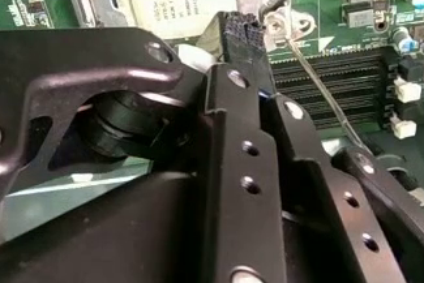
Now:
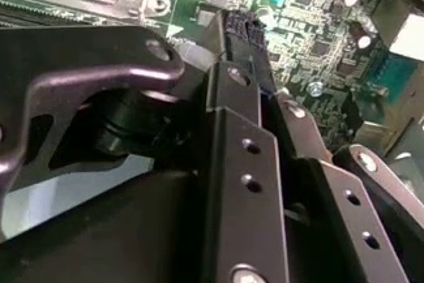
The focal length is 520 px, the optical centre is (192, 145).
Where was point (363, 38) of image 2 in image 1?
out of view
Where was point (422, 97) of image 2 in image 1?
out of view
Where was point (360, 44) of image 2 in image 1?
out of view
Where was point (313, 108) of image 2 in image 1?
out of view
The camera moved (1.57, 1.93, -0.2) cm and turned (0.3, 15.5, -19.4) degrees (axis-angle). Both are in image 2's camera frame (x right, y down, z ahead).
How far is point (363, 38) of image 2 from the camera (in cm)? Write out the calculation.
Same point in image 1: out of view, so can't triangulate
Depth ≈ 21.9 cm
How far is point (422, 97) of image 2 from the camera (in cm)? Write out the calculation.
Same point in image 1: out of view, so can't triangulate
Depth ≈ 21.9 cm
